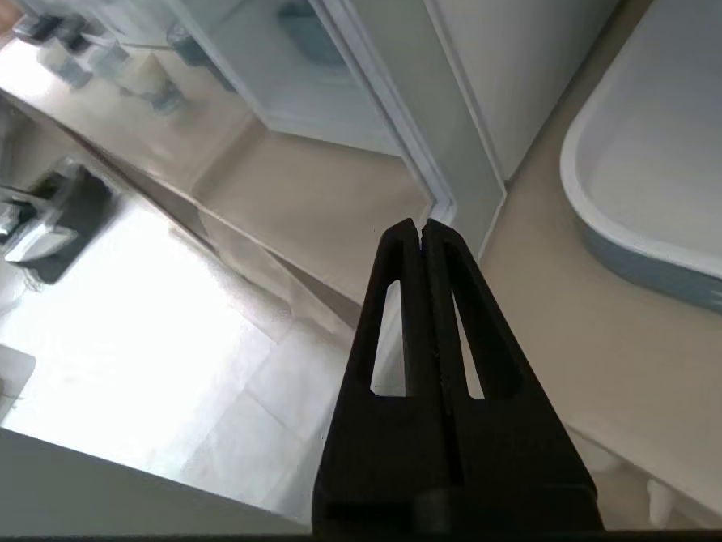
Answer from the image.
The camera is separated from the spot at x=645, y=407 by 14.1 in.
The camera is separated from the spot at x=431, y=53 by 14.7 in.
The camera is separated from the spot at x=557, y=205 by 18.8 in.
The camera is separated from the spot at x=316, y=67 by 27.4 in.
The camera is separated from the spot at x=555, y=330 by 16.5 in.
